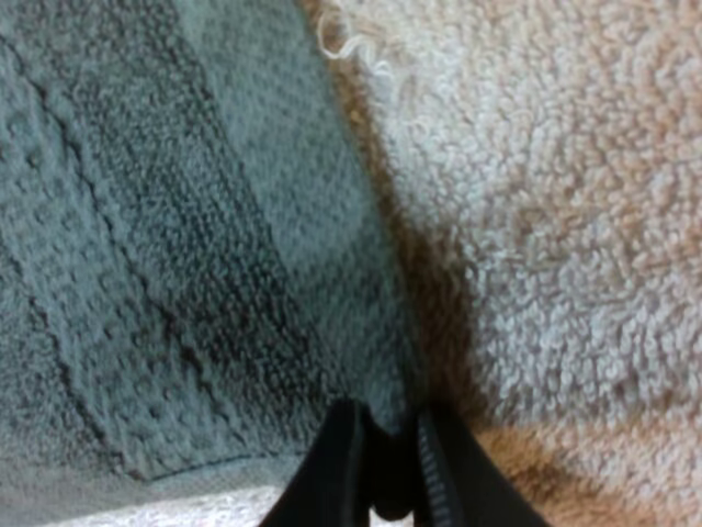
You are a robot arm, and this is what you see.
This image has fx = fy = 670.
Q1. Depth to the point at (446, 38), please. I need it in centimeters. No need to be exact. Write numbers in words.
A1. ten centimetres

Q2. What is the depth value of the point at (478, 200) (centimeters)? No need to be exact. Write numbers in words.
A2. eleven centimetres

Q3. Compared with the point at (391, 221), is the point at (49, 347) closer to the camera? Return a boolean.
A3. false

